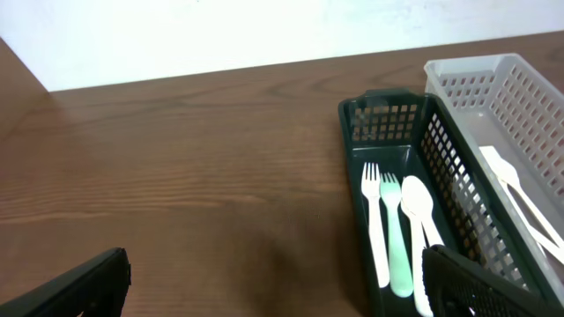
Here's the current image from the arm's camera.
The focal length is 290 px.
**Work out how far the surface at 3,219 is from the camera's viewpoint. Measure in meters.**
0.41 m

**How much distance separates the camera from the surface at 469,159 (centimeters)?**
29 cm

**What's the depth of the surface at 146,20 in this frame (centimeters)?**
53 cm

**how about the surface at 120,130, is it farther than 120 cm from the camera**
No

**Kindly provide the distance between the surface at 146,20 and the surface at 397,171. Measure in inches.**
20 in

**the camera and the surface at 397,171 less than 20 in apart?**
Yes

